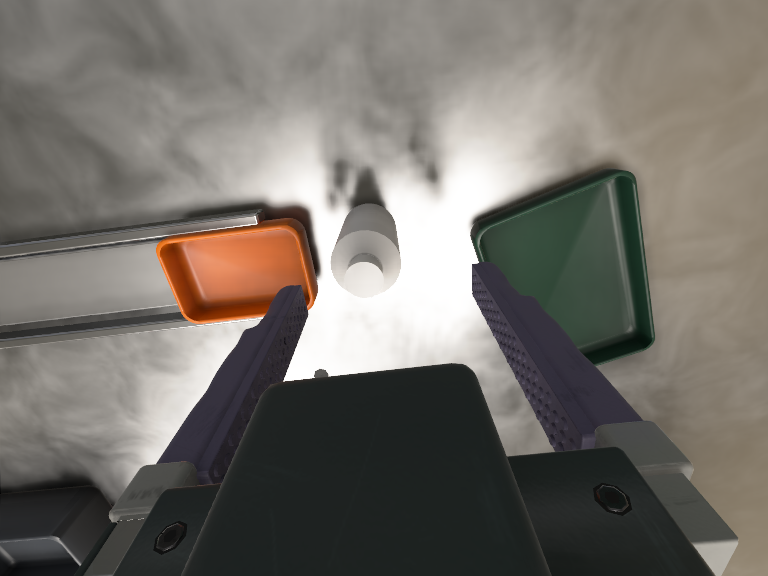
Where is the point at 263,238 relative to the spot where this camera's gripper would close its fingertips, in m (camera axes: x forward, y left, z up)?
(0.060, 0.081, 0.033)

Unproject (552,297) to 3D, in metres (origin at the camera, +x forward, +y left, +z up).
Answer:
(0.258, -0.125, -0.007)

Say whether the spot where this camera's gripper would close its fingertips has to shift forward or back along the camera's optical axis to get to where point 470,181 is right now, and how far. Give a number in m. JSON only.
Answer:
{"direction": "forward", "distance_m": 0.057}

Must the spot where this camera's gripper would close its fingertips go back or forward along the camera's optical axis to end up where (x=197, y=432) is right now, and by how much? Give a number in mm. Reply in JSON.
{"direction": "back", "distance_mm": 82}

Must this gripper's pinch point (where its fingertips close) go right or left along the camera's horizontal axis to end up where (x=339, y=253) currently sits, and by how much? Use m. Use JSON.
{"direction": "left", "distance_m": 0.024}

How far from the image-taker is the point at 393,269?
174mm

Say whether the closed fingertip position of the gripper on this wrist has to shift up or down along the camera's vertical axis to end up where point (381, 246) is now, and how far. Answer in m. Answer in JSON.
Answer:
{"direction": "up", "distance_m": 0.021}

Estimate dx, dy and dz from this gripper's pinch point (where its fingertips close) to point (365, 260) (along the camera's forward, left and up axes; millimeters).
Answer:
(-10, 10, 13)

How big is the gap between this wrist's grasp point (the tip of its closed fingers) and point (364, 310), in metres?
0.10

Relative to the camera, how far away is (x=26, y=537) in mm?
304

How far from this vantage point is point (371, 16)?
0.617ft

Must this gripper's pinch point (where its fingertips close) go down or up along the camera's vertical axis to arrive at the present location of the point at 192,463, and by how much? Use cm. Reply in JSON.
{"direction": "down", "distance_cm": 3.9}

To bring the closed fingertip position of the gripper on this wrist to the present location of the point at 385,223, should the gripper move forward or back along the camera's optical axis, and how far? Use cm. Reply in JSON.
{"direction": "forward", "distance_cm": 2.4}

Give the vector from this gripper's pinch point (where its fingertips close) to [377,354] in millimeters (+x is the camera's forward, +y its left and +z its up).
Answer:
(114, 7, -53)

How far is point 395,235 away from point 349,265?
42 mm

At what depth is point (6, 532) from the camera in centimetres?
31.0

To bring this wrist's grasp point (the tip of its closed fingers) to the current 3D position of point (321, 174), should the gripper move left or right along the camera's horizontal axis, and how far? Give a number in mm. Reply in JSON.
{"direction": "left", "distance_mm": 42}

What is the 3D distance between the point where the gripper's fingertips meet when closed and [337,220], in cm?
8.8

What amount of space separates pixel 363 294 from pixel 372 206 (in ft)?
0.26

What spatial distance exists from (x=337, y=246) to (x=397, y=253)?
30mm
